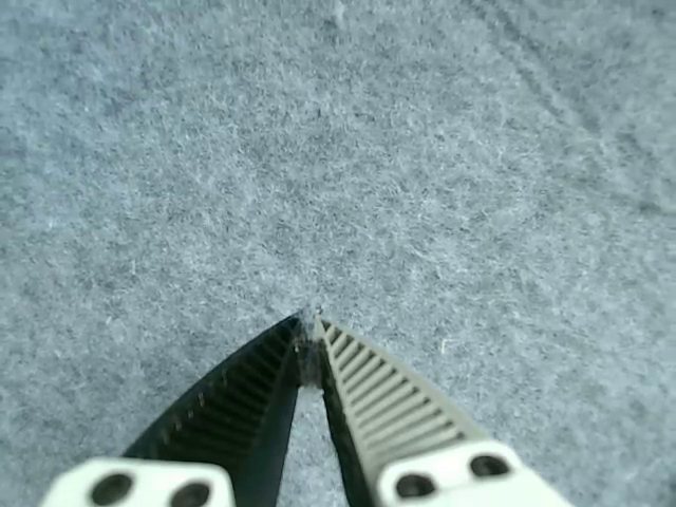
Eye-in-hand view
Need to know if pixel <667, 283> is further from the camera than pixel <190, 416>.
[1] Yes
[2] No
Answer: 1
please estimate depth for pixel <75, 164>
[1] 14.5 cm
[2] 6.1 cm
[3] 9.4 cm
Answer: 1
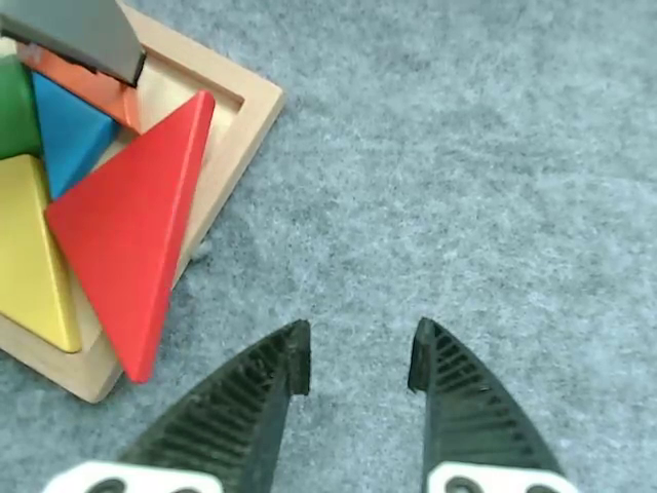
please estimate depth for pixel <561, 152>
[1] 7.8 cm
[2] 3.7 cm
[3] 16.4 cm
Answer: 3
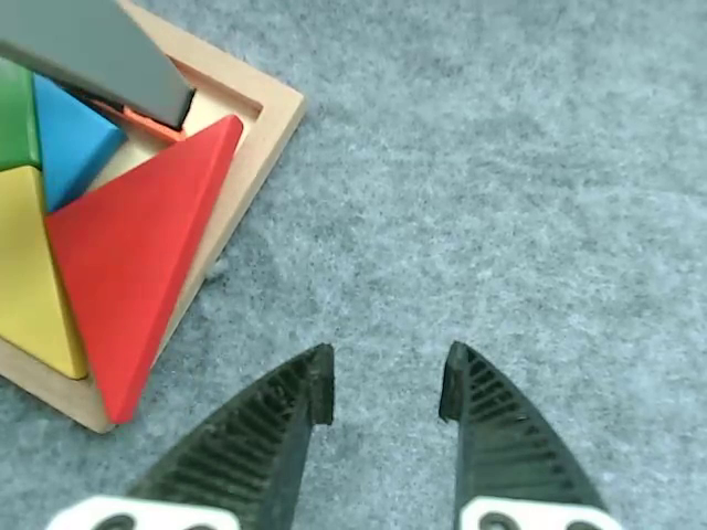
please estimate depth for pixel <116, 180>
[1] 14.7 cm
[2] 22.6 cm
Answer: 1
